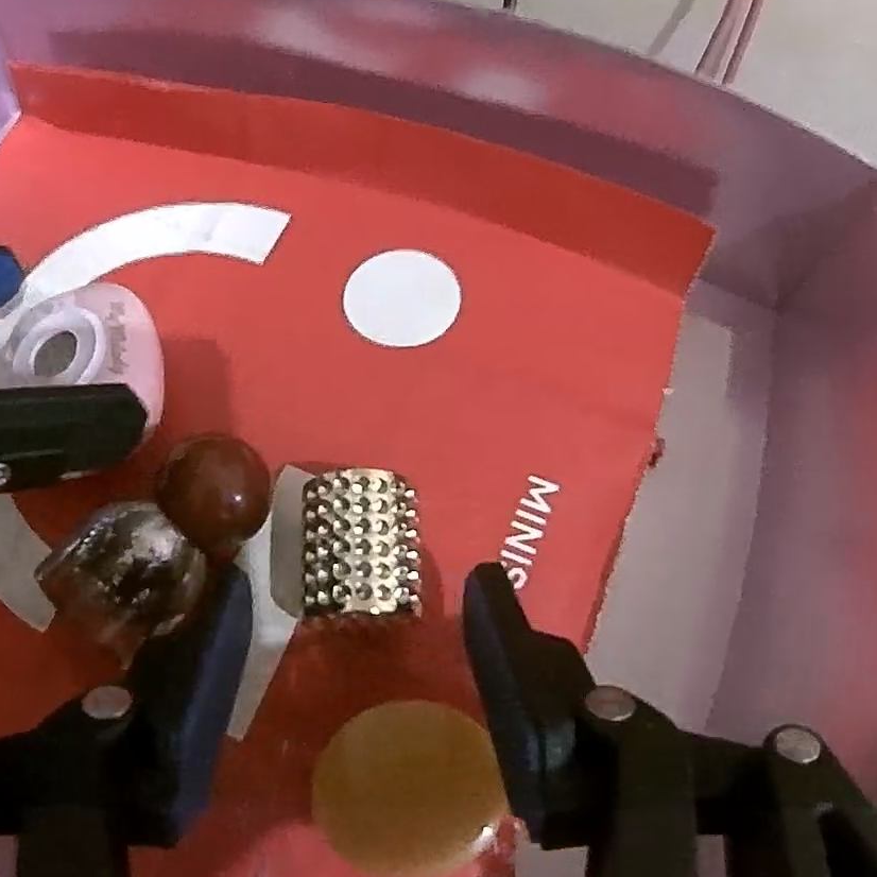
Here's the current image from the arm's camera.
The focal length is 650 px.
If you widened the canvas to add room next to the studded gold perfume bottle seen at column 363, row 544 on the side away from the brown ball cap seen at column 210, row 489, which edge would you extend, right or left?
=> right
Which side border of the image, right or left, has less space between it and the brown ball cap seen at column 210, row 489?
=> left
